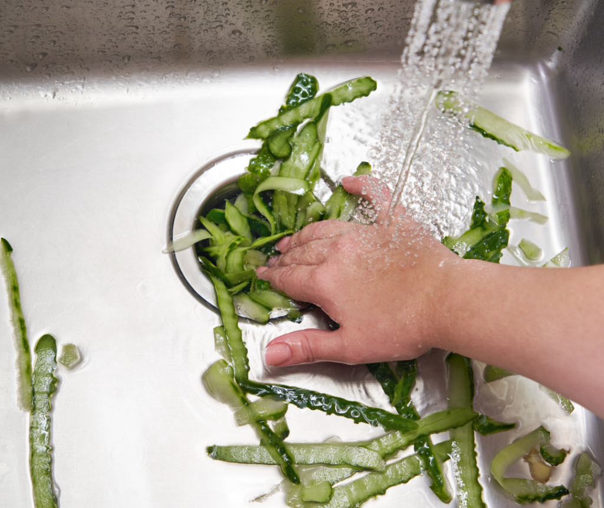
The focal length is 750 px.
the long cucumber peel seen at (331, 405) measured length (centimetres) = 11.3
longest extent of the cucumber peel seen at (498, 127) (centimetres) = 10.0
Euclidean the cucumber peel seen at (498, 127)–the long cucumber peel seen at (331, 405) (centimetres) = 22.6
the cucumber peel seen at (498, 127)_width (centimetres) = 1.6
